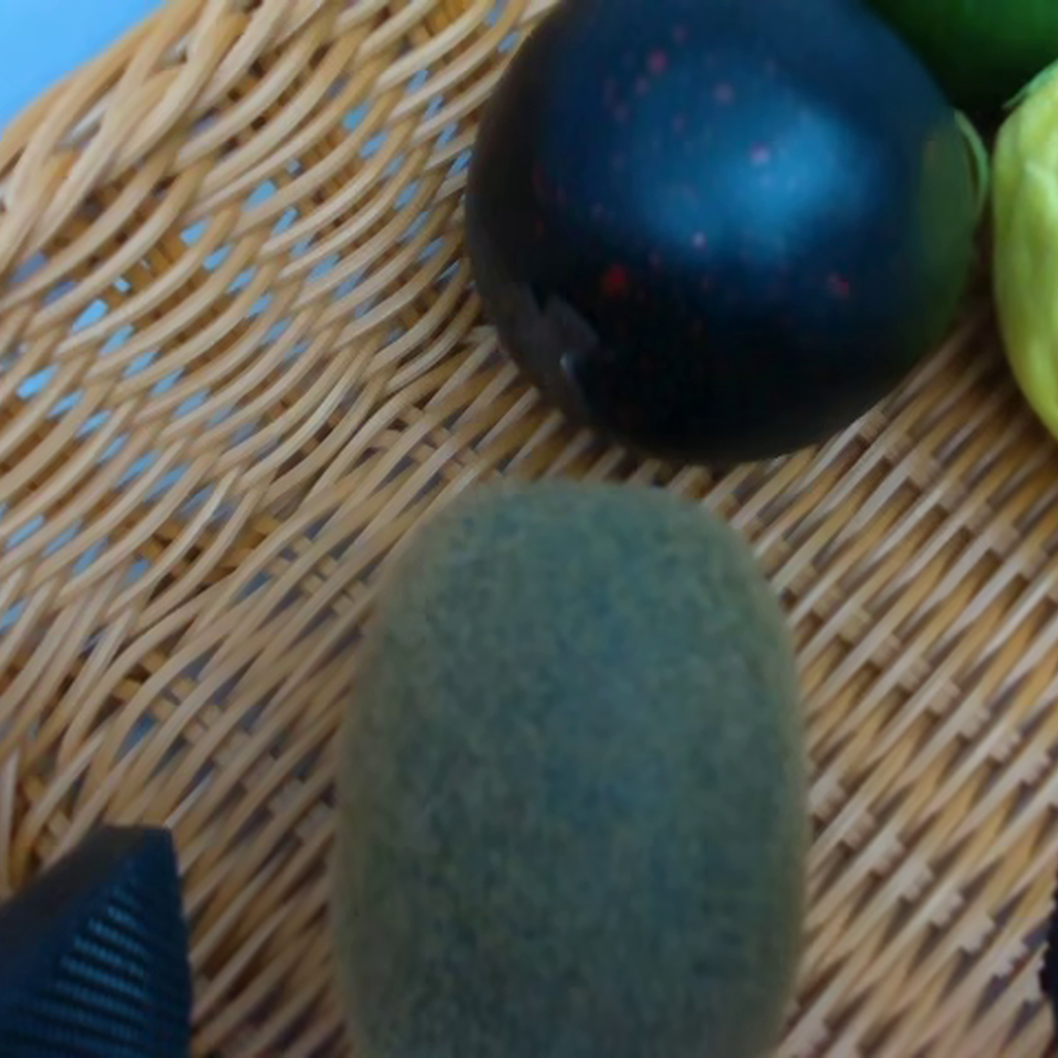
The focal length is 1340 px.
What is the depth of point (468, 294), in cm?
19.7
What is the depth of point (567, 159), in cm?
14.8
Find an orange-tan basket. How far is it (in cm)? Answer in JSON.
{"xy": [128, 508], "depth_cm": 17.3}
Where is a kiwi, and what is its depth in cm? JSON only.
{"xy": [567, 772], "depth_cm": 13.3}
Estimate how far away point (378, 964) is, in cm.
13.7
